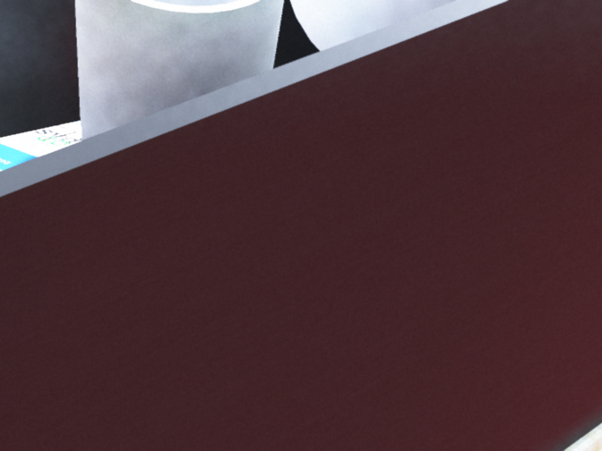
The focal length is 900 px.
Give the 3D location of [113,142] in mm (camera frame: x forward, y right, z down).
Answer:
(220, -45, -20)

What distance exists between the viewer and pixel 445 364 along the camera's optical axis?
32.5 centimetres

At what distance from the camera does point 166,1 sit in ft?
1.19

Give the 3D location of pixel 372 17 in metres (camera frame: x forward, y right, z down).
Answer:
(0.368, 0.029, -0.085)

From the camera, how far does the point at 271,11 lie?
0.31 m

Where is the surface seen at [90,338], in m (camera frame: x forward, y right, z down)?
(0.233, -0.054, 0.029)

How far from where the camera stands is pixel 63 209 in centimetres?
21.4

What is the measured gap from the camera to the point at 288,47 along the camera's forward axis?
584 millimetres

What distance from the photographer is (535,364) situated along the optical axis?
360mm

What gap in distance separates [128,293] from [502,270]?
0.15 m

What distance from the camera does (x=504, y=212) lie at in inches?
12.21

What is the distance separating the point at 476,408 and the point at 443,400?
0.071 feet

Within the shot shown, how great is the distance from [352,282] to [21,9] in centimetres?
28.9

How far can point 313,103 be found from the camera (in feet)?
0.80

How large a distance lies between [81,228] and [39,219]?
11 millimetres

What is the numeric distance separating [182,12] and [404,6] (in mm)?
110

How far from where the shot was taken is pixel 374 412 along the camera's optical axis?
313 mm
